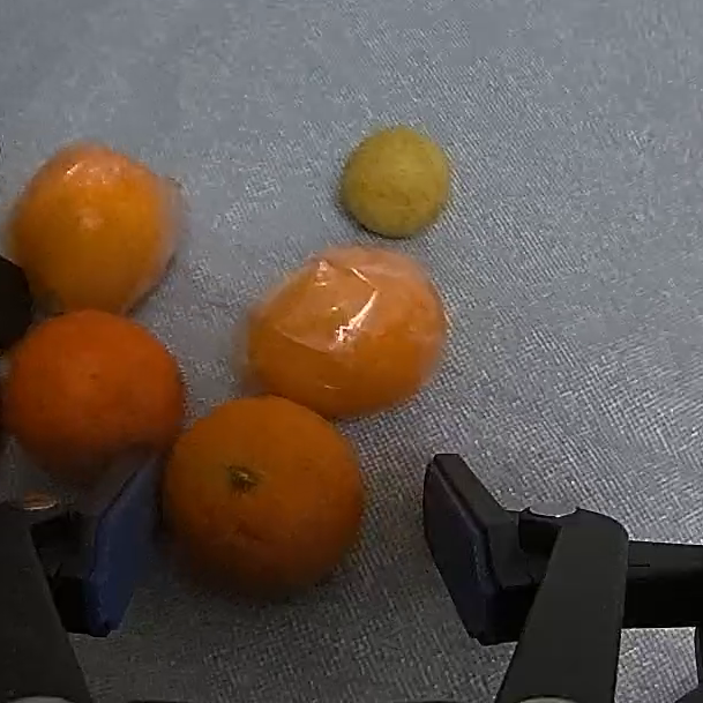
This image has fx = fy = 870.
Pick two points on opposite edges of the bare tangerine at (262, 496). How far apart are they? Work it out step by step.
Actual size ~ 3.7 cm
Opposite edges: (245, 593), (281, 399)
Size in the image = sqrt((281 - 245)**2 + (593 - 399)**2) = 197 px
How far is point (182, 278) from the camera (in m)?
0.21
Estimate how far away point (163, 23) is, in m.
0.28
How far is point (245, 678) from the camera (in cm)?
15.2
